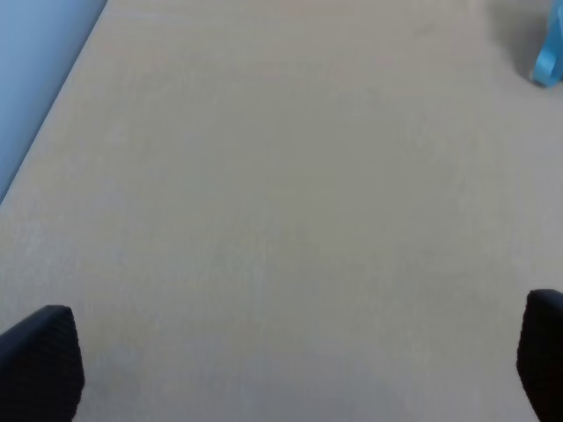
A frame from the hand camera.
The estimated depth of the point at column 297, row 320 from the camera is 0.37m.
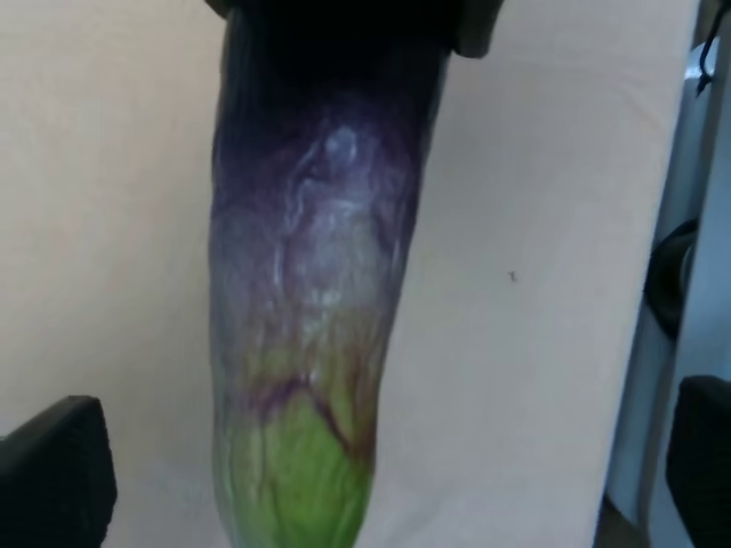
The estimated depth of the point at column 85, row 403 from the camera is 0.11m.
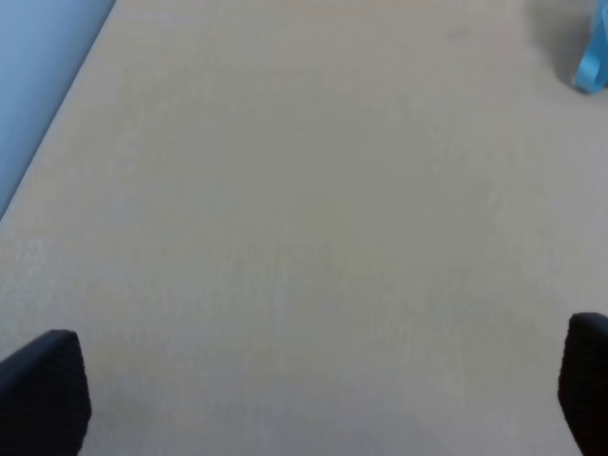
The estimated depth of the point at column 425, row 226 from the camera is 0.43m.
